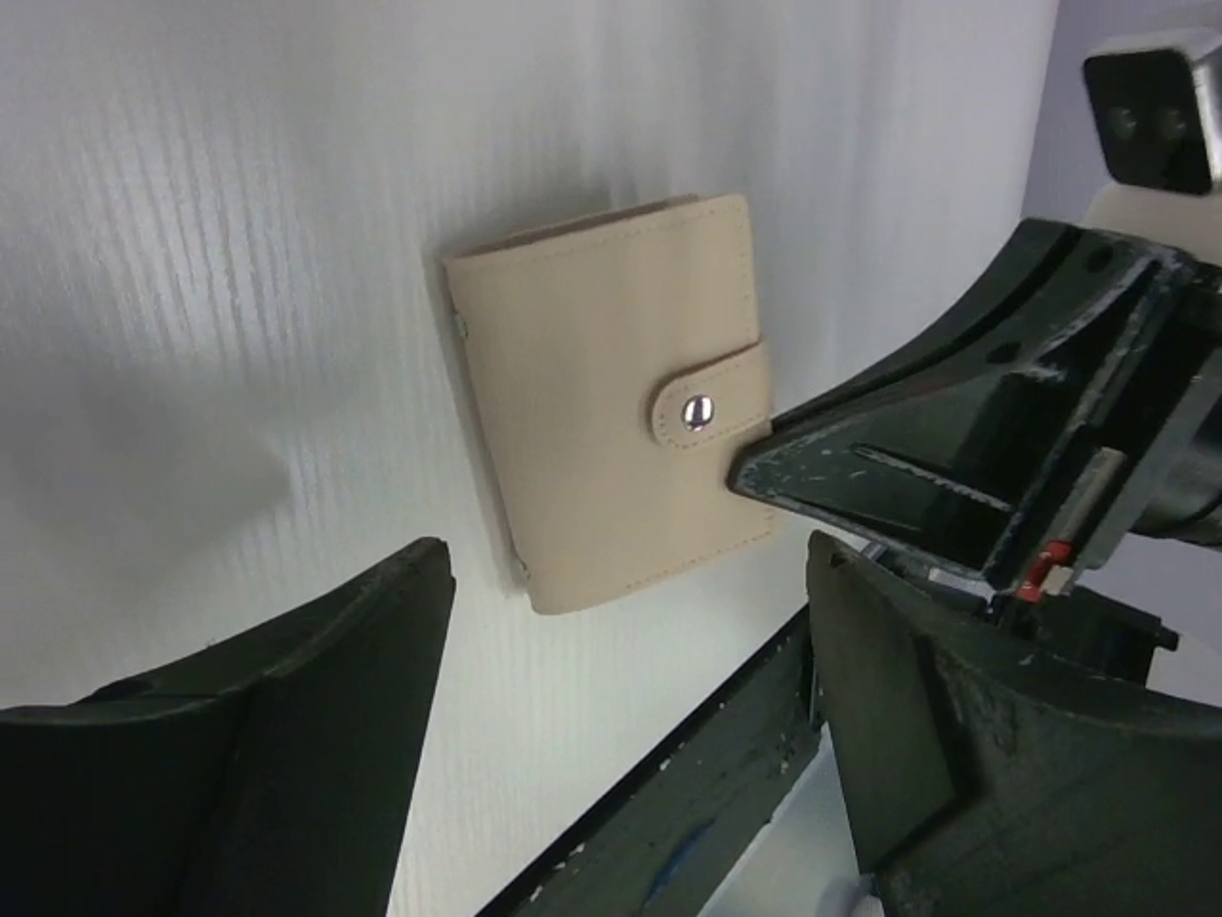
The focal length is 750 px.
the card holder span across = 3.2 inches
